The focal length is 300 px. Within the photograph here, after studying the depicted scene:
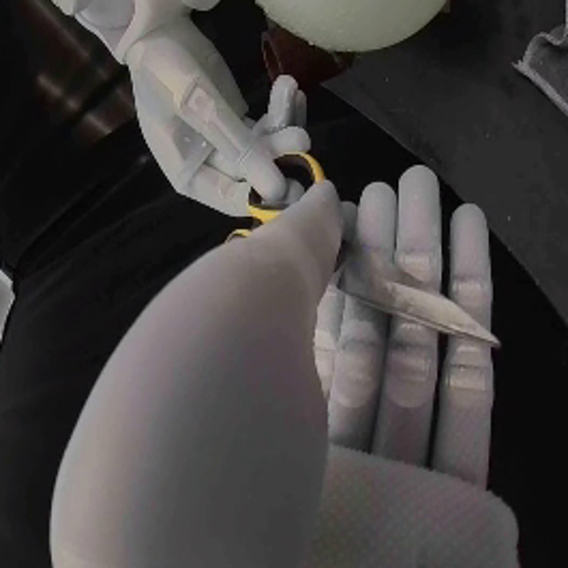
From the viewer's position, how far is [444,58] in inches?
8.64

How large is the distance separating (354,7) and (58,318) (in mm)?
1145

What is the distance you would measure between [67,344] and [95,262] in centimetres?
27.3

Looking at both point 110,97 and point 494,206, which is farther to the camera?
point 110,97

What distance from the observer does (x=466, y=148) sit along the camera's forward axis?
0.245 m

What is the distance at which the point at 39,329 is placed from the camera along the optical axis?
34.32 inches

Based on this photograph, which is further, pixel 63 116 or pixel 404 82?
pixel 63 116

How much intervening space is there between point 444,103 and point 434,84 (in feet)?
0.064

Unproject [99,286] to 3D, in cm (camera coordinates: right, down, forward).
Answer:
(-62.6, 0.3, 86.8)

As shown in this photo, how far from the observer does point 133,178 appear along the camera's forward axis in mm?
1080

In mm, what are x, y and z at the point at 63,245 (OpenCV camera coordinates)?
(-975, -144, 1059)

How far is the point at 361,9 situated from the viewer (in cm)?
13.9

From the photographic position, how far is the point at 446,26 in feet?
0.648

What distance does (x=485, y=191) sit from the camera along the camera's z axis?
24.0cm

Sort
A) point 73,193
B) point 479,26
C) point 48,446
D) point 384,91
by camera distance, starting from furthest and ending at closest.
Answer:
point 73,193
point 48,446
point 384,91
point 479,26

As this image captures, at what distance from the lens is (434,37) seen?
21.8 centimetres

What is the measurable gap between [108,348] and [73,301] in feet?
1.049
